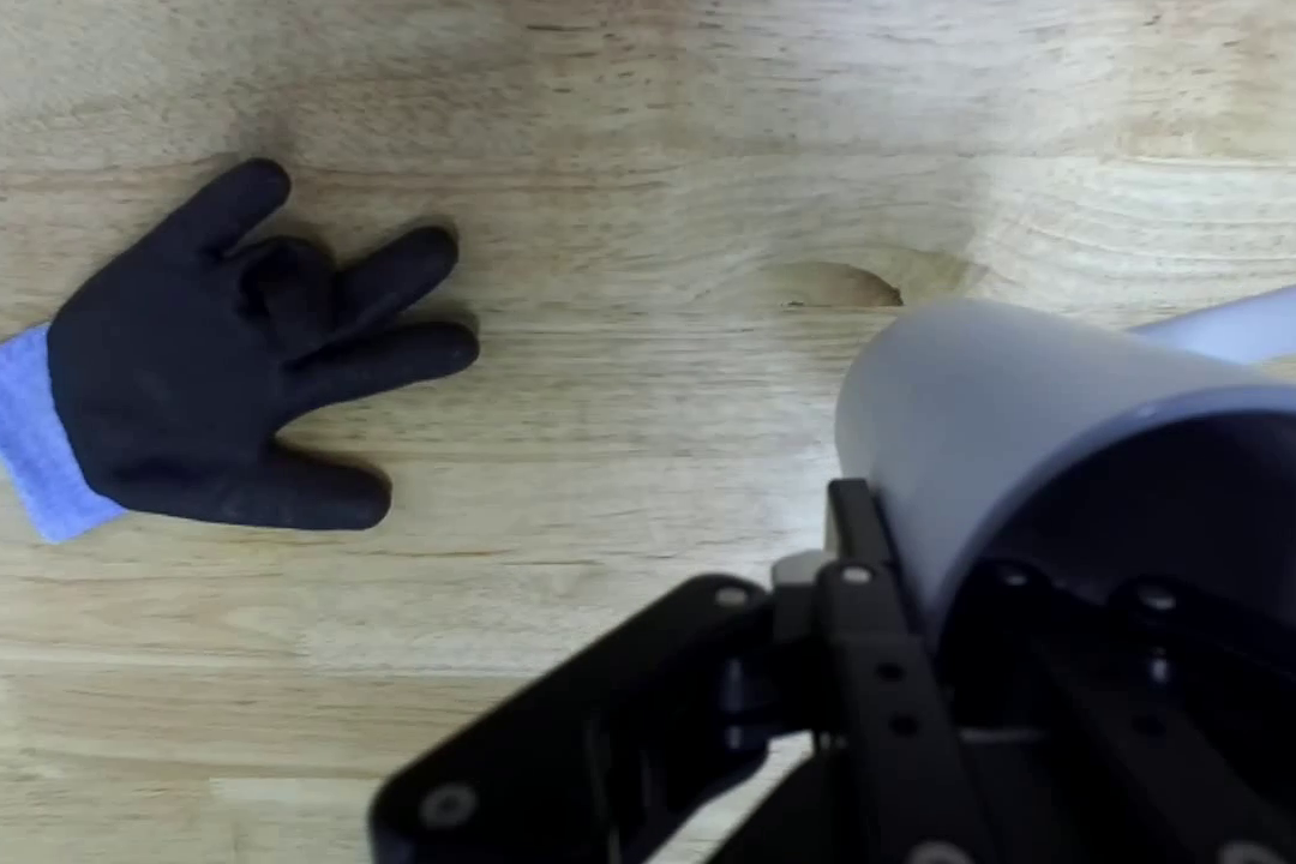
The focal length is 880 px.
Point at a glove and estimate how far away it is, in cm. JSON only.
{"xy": [215, 337], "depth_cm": 29.5}
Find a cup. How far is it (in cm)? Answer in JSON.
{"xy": [1153, 412], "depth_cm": 11.0}
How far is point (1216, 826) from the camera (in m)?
0.073
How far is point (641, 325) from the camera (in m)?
0.313
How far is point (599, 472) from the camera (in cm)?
33.1
